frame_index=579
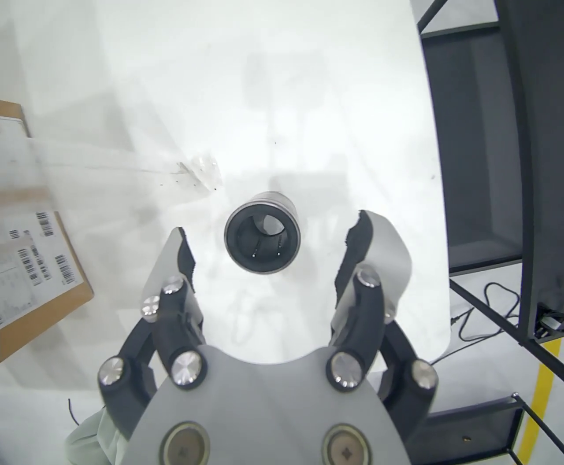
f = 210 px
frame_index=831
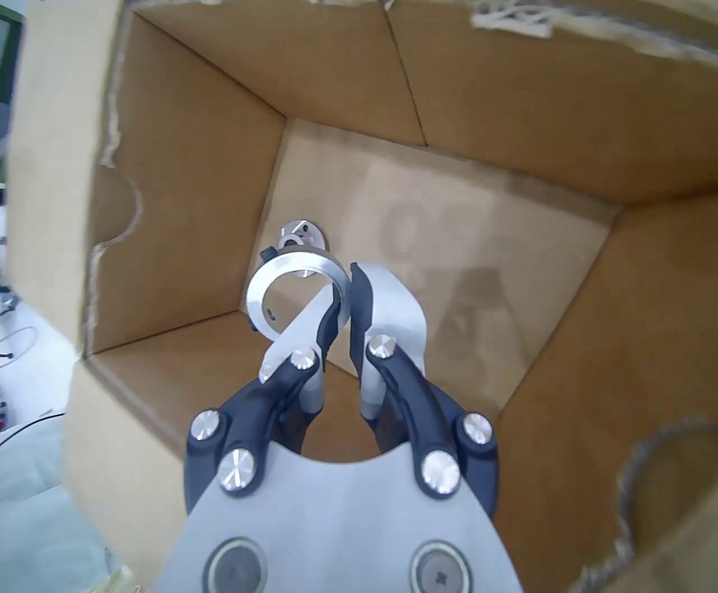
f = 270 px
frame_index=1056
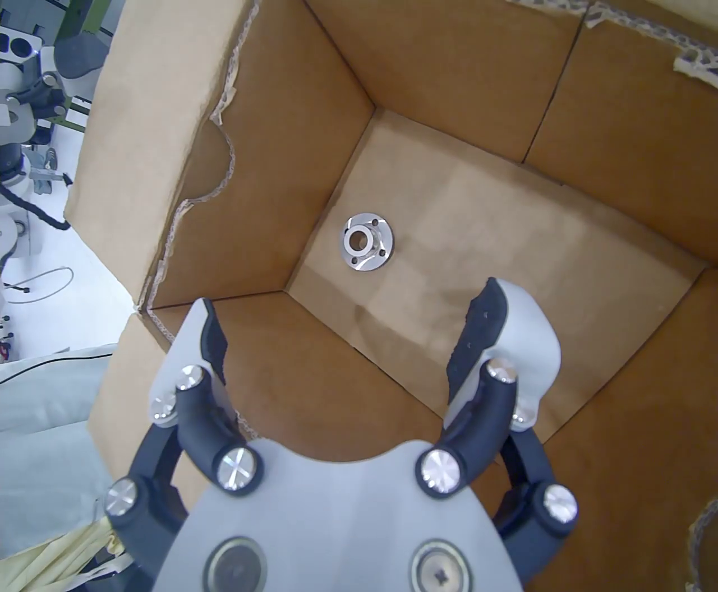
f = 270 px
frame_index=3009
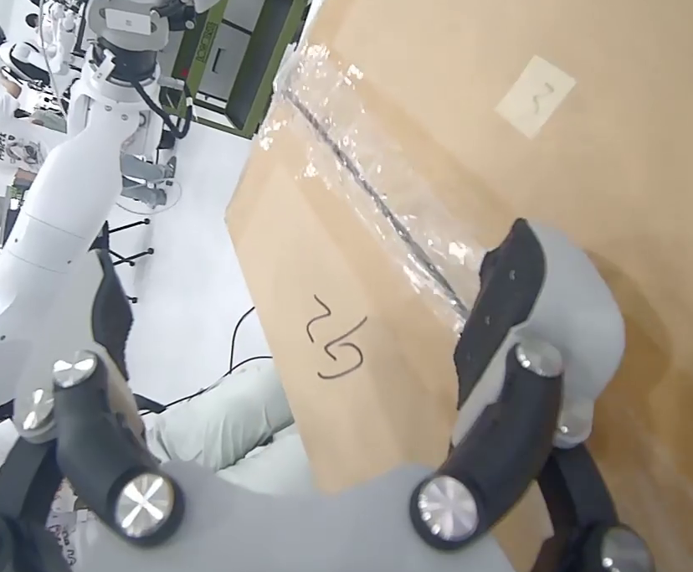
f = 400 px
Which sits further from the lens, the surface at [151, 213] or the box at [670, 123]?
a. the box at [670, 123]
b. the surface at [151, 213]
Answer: b
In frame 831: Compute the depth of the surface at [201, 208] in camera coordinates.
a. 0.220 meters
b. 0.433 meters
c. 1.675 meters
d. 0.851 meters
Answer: a
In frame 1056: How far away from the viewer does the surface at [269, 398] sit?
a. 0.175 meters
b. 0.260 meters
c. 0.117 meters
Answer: a
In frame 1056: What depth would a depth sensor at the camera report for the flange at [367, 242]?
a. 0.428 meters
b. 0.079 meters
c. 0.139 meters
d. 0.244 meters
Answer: d
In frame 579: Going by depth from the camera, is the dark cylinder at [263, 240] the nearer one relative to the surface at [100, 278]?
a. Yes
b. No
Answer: a
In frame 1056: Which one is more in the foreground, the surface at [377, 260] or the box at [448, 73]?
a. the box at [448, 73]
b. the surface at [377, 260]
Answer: a
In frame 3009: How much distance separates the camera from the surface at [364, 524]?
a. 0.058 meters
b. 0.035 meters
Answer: a
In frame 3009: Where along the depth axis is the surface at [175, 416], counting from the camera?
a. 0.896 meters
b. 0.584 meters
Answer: a
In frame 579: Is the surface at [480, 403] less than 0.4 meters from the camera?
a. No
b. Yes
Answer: a
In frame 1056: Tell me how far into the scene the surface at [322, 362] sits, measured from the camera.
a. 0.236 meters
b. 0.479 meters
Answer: a
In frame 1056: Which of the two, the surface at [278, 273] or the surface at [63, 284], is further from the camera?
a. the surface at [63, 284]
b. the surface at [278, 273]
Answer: a
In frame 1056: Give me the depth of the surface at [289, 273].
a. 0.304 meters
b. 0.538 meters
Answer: a
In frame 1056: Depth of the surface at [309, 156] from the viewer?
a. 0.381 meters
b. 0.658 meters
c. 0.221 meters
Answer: c
